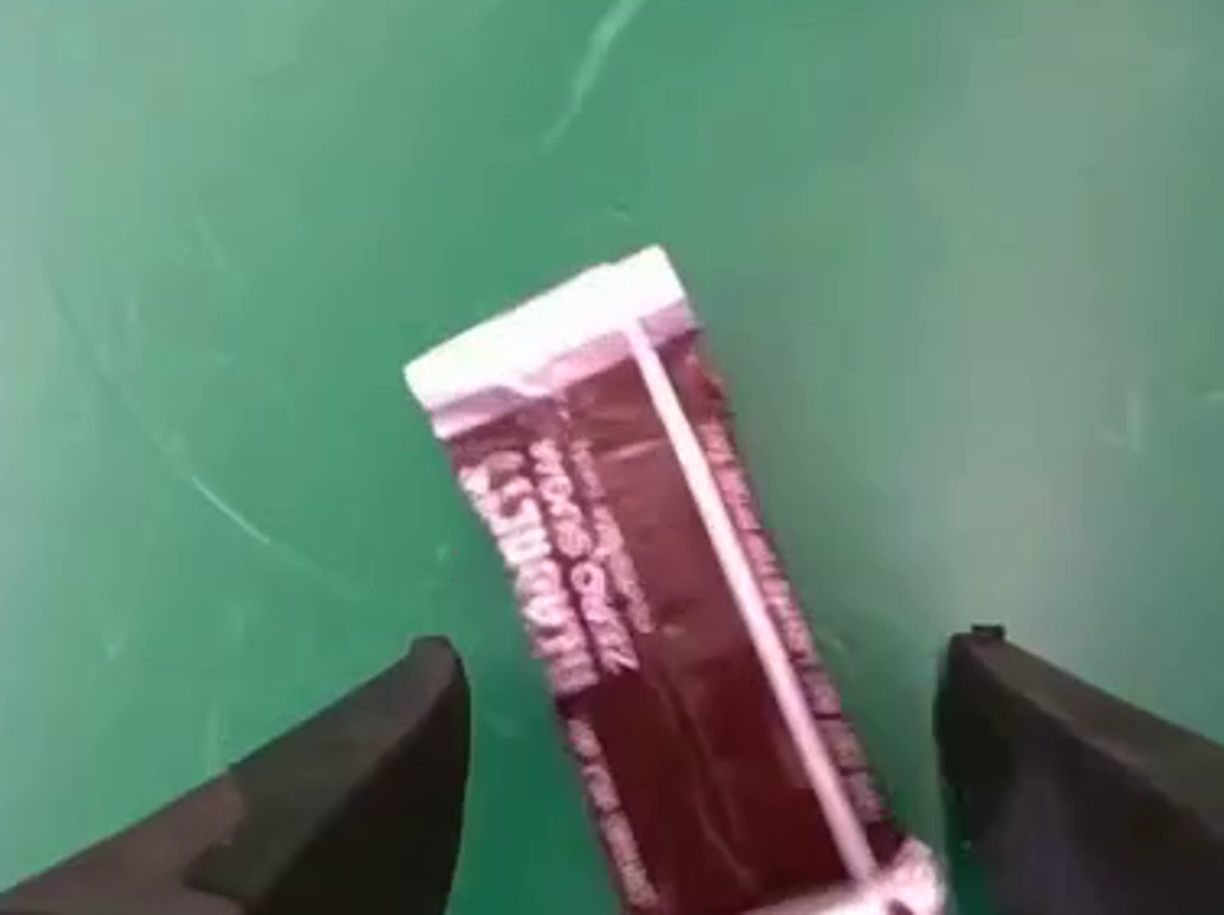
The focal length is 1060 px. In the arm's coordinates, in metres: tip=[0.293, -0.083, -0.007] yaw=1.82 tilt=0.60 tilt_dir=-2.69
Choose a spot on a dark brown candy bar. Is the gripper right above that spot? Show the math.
Dark brown candy bar: at (673, 670)
Where the gripper would land: (713, 684)
Gap right in the picture ≈ -0.004 m
Gap up in the picture ≈ 0.001 m
Picture right, in the arm's axes = (cos(yaw), sin(yaw)) = (cos(1.82), sin(1.82)) = (-0.247, 0.969)
Picture up, in the arm's axes = (-sin(yaw), cos(yaw)) = (-0.969, -0.247)
Move = gap right × picture right + gap up × picture up = -0.004 × (-0.247, 0.969) + 0.001 × (-0.969, -0.247) = (0.000, -0.004) m
New position = tip + move = (0.293, -0.083) + (0.000, -0.004) = (0.293, -0.087) m
Distance to move = √(0.000² + (-0.004)²) = 0.004 m
Lined up (within 0.02 m)? 0.004 < 0.02, so yes
